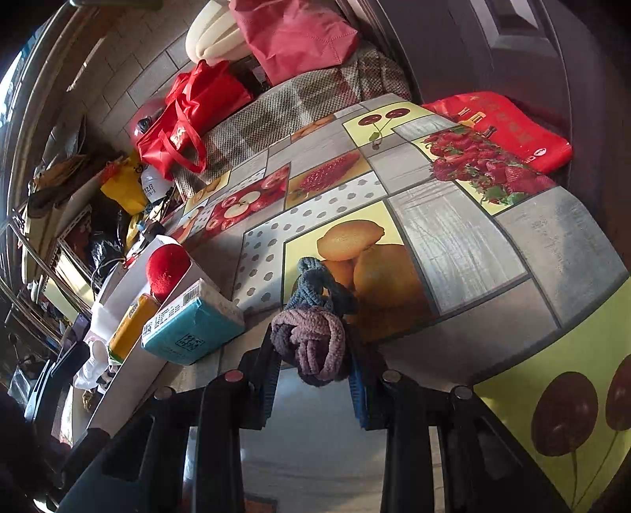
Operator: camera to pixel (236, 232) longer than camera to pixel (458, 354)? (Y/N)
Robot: Y
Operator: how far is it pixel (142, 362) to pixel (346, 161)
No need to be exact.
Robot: approximately 32 centimeters
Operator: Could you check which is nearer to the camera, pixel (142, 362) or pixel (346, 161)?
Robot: pixel (142, 362)
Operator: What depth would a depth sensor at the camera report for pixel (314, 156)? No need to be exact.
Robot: approximately 34 centimeters
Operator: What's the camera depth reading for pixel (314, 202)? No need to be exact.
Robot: approximately 25 centimeters
